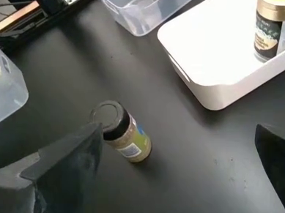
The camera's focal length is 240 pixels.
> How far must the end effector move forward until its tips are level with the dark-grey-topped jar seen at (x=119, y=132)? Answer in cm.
14.0 cm forward.
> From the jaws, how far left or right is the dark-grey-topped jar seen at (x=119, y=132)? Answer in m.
It comes to 0.056 m left.
